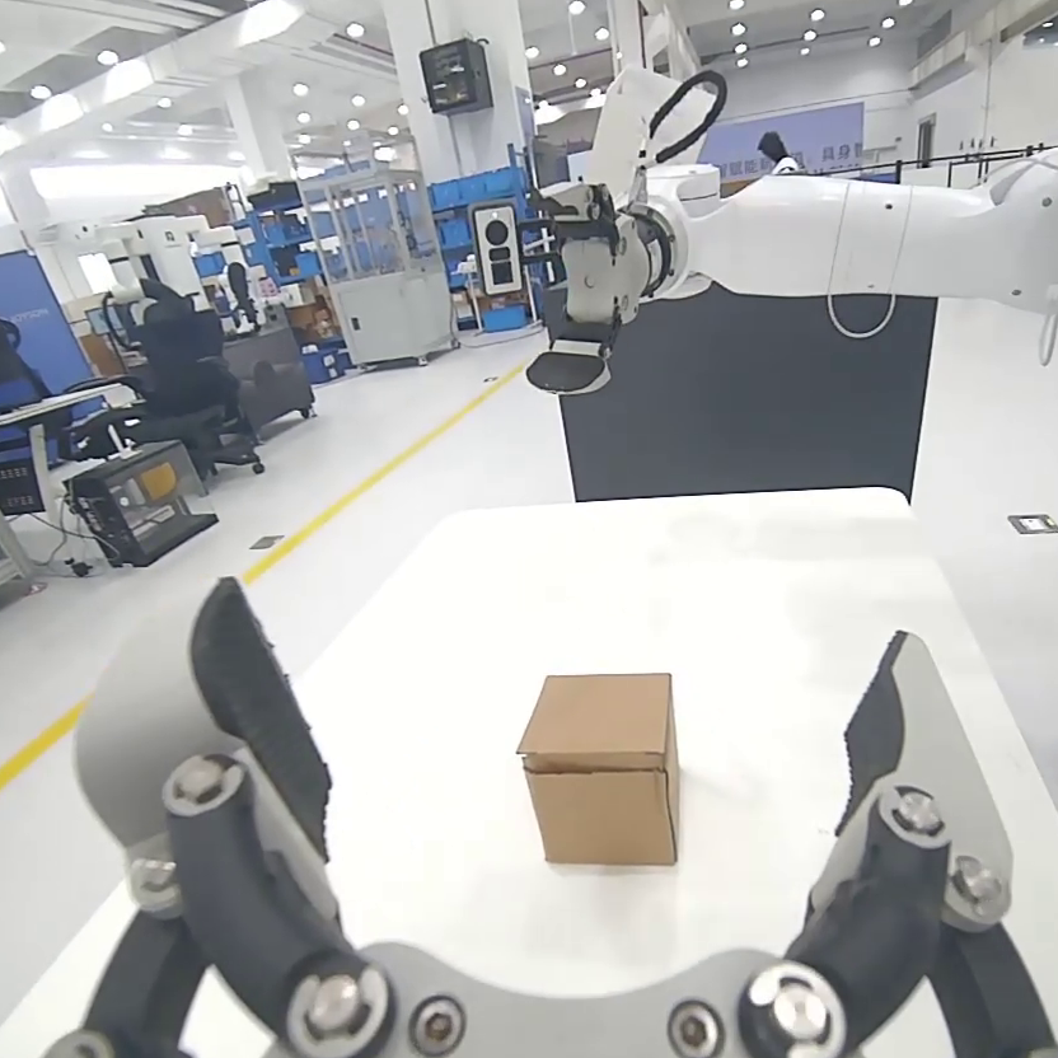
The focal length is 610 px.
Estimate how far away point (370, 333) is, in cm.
603.9
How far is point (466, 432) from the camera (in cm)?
369.5
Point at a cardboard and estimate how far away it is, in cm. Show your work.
Pixel: (600, 738)
Opposite edges: (597, 675), (600, 863)
Span in pixels = sqrt((600 - 597)^2 + (863 - 675)^2) = 188 px
Actual span: about 11.3 cm
Distance from the camera = focal length * actual span / span in pixels = 610 * 11.3 / 188 = 36.7 cm
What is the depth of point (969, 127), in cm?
615.5
